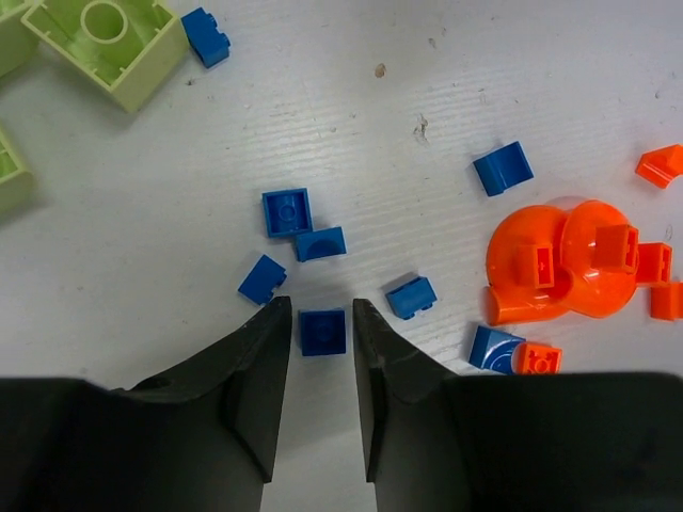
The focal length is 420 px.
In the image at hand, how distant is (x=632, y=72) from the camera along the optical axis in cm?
17.8

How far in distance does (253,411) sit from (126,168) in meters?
0.106

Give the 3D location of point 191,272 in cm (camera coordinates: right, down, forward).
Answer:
(-5.5, 0.4, 14.9)

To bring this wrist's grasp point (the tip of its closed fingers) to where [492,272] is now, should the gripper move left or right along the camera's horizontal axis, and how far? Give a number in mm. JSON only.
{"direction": "right", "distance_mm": 65}

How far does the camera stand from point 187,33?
5.55 inches

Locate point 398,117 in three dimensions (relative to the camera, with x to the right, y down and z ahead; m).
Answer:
(0.021, -0.056, 0.161)

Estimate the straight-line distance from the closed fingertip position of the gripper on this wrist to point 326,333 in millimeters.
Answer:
11

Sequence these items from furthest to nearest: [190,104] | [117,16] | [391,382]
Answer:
[190,104] > [117,16] > [391,382]

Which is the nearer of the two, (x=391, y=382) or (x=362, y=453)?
(x=391, y=382)

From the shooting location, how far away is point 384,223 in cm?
16.1

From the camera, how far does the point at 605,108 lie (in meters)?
0.176

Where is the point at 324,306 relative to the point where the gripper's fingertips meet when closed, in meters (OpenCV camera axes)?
(-0.001, 0.001, 0.008)

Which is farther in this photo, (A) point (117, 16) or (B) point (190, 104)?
(B) point (190, 104)

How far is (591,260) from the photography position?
0.152 meters

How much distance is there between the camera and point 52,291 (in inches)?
5.57

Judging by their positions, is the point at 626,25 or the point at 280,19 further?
the point at 626,25

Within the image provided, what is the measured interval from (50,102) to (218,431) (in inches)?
5.48

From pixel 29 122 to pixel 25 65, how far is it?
0.74 inches

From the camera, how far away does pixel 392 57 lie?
161 millimetres

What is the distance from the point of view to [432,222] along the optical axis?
0.538 ft

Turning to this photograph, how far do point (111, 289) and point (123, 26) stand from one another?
0.280ft

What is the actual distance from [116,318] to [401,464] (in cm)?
12.2

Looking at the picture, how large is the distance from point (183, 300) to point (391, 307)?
0.252 feet

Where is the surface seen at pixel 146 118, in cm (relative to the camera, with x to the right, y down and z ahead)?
(-7.0, -5.0, 14.6)

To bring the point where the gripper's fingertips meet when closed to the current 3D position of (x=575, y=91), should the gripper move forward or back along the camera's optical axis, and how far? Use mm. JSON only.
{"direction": "forward", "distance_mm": 25}

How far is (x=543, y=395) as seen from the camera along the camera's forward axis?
0.033 m

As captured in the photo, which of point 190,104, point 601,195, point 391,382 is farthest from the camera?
point 601,195
